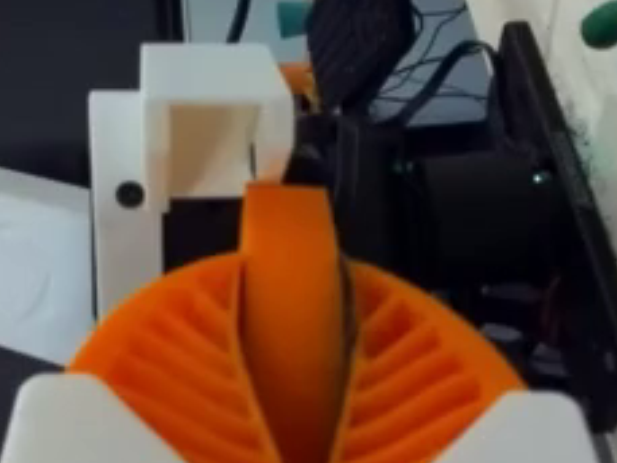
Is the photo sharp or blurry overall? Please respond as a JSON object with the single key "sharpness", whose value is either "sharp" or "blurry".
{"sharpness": "blurry"}
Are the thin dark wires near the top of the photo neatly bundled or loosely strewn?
The thin dark wires are loosely strewn.
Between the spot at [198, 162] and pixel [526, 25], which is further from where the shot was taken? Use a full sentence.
Of pixel [526, 25] and the spot at [198, 162], the more distant from the viewpoint is pixel [526, 25].
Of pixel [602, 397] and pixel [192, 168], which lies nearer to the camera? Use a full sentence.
Looking at pixel [602, 397] and pixel [192, 168], the camera sits closer to pixel [192, 168].
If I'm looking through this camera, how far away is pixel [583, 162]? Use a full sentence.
Pixel [583, 162] lies at roughly 43.5 centimetres from the camera.
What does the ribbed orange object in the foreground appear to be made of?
The ribbed orange object appears to be made of plastic or a similar moulded material.
